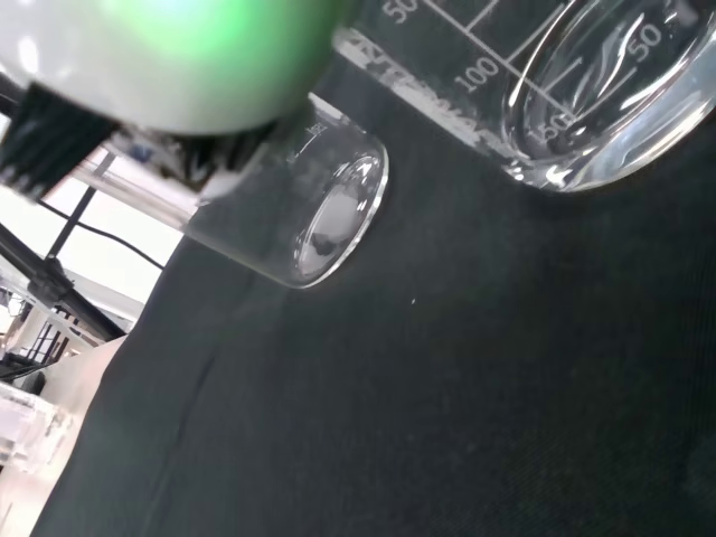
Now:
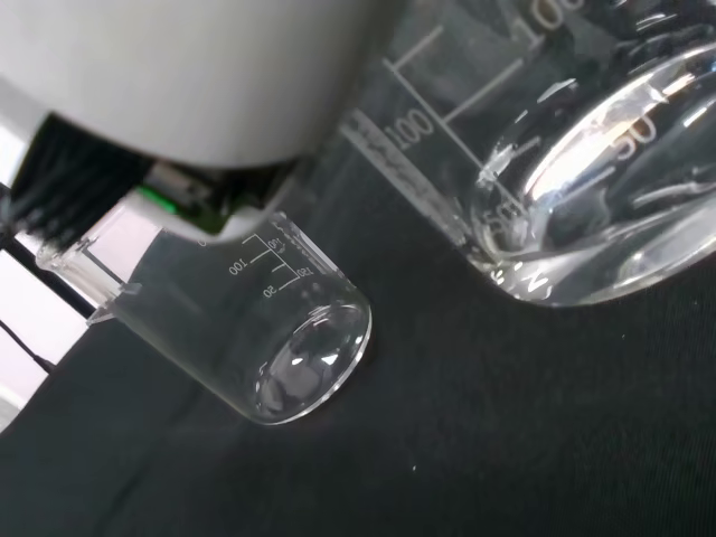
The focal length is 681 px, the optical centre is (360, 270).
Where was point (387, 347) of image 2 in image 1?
[401, 187]
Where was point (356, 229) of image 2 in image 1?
hidden
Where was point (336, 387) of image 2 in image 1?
[357, 240]
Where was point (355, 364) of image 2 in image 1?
[373, 213]
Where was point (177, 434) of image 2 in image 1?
[240, 313]
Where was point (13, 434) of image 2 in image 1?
[131, 341]
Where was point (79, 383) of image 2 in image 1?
[174, 285]
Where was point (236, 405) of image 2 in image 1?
[268, 273]
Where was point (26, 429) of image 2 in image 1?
[139, 334]
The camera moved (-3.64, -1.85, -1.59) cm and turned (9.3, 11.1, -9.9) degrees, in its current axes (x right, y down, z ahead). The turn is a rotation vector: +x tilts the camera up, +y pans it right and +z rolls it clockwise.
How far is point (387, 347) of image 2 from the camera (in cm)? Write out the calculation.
In image 1: (401, 187)
Lens distortion: small
Without the rotation = (401, 187) rotated by (-9.3, -11.1, 9.9) degrees = (273, 294)
Parallax in x = 273 − 387 = -114 px
Pixels from centre = 273 − 360 = -87 px
Depth = (focal length × move right − pixels from centre × move ahead) / parallax = (681 × (-3.64) − (-87) × (-1.59)) / (-114) = (-2478.84 − 138.33) / (-114) = -2617.17 / (-114) = 23.0 cm
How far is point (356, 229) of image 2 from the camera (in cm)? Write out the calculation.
In image 1: hidden, so can't triangulate
Estimated depth ≈ 31.2 cm
